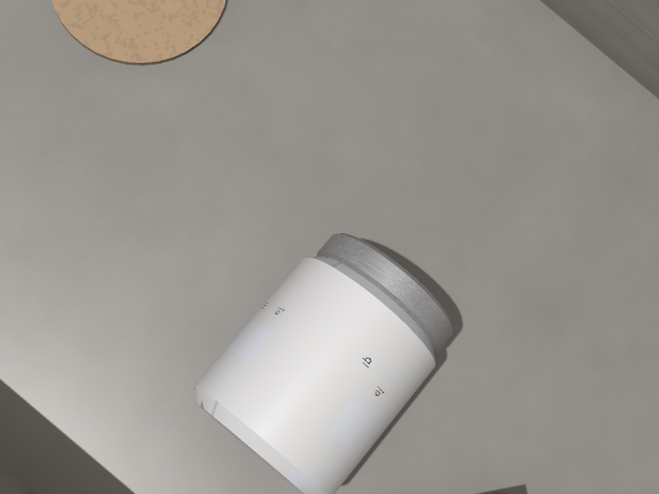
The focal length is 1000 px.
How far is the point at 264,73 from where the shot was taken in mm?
546

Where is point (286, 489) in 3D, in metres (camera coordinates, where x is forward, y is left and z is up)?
(0.506, 0.022, -0.123)

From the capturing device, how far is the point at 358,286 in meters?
0.448

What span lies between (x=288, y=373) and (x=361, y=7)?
0.229 metres

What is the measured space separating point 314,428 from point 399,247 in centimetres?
13.7

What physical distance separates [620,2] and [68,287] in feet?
1.061

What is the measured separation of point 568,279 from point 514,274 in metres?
0.030

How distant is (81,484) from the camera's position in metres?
0.496

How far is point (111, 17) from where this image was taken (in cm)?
53.8

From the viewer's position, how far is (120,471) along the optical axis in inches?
19.64

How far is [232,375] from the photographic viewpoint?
0.445 meters

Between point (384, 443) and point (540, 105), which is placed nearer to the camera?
point (384, 443)

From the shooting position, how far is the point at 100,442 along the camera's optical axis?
0.500 metres

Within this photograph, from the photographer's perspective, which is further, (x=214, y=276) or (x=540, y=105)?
(x=540, y=105)

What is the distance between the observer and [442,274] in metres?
0.536

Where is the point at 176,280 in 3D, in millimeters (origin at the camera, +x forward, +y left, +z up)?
(520, 79, -18)

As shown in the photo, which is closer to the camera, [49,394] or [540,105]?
[49,394]
